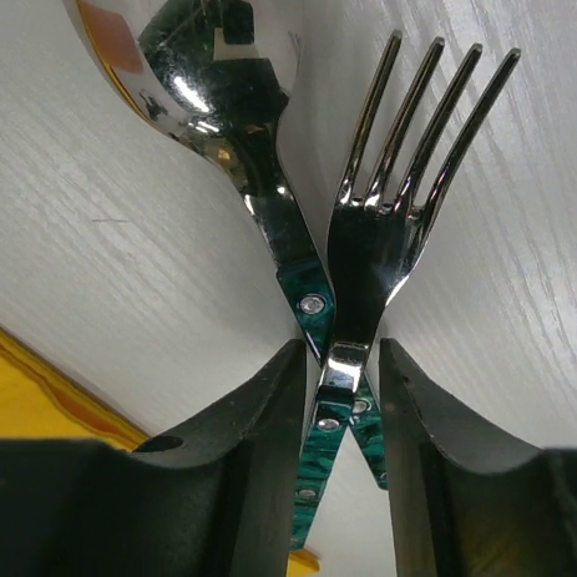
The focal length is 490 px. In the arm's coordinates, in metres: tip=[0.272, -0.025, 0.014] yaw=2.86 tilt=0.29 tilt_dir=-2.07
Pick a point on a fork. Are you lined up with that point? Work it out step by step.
Fork: at (376, 241)
Going straight down, the gripper lands at: (341, 348)
Gap right in the picture ≈ 0.008 m
Gap up in the picture ≈ 0.043 m
Picture right, in the arm's axes = (cos(yaw), sin(yaw)) = (cos(2.86), sin(2.86)) = (-0.961, 0.278)
Picture up, in the arm's axes = (-sin(yaw), cos(yaw)) = (-0.278, -0.961)
Move = gap right × picture right + gap up × picture up = 0.008 × (-0.961, 0.278) + 0.043 × (-0.278, -0.961) = (-0.020, -0.039) m
Target = tip + move = (0.272, -0.025) + (-0.020, -0.039) = (0.252, -0.064) m
Distance to move = √((-0.020)² + (-0.039)²) = 0.044 m
Lined up (within 0.02 m)? 0.044 ≥ 0.02, so no
